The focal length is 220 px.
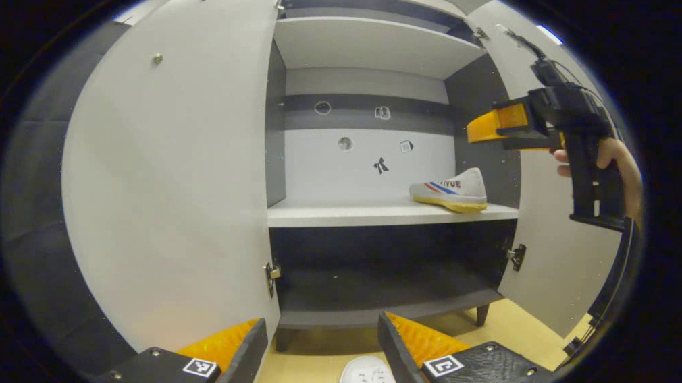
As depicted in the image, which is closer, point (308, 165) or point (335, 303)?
point (335, 303)

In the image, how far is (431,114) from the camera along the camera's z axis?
0.52 metres

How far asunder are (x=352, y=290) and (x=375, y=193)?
0.881 feet

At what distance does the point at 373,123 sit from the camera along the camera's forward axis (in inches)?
20.47

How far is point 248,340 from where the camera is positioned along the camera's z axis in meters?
0.09

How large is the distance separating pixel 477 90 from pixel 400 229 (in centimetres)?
50.9

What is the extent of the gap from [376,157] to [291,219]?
31.0cm

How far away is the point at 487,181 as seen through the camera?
49.3 centimetres

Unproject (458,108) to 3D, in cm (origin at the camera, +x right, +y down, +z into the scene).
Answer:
(34.3, -27.7, 51.9)

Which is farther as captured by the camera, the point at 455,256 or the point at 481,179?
the point at 455,256

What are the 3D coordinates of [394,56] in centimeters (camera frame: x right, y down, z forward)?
(16.2, -43.5, 48.8)

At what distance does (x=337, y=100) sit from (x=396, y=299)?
0.54 m

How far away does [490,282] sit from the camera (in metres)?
0.38

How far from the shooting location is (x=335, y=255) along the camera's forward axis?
52.9cm

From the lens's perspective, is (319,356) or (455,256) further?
(455,256)

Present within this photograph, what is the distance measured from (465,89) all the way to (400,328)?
0.67 meters

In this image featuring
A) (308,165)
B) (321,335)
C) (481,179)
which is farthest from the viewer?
(308,165)

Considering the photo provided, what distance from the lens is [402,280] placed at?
43.6 cm

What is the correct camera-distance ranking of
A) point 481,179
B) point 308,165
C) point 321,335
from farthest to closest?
point 308,165 → point 321,335 → point 481,179

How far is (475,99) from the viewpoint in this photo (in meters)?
0.47

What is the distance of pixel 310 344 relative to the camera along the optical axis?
14.05 inches

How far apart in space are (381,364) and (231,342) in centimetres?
36.6

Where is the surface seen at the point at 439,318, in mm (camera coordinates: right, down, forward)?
(267, 354, 420)
